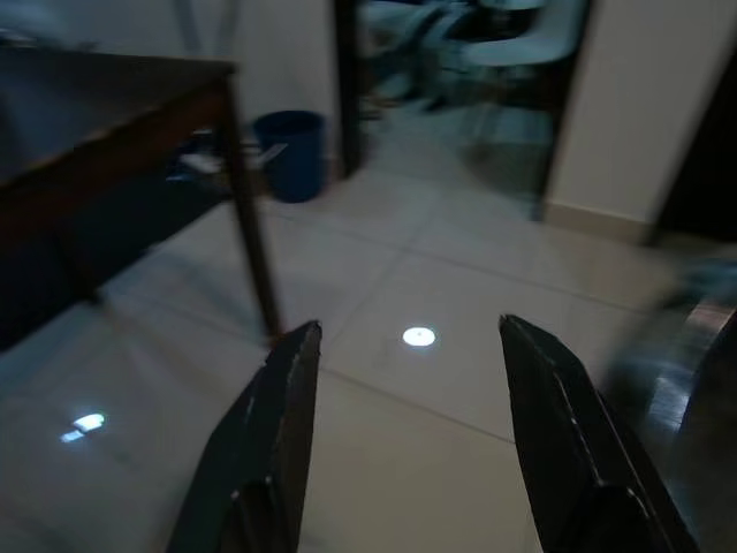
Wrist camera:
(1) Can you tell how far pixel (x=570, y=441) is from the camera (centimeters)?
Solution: around 7.4 centimeters
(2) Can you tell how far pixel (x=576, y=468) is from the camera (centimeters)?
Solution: around 7.2 centimeters
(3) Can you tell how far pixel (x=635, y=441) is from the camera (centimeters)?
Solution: around 7.2 centimeters
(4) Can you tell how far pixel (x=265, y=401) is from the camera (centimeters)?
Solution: around 7.8 centimeters
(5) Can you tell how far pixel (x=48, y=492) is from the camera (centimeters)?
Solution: around 86.3 centimeters
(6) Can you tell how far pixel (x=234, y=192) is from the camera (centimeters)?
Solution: around 87.3 centimeters
